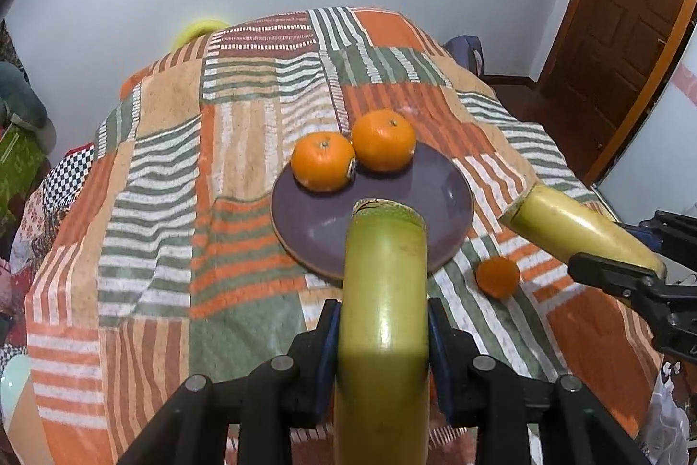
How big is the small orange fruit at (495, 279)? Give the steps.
Actual size ≈ 3.5 cm
Endpoints: (488, 296), (506, 257)
Size in the image = √((506 − 488)² + (296 − 257)²) = 43 px
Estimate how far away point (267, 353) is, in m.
0.192
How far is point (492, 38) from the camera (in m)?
1.440
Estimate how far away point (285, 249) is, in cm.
24.3
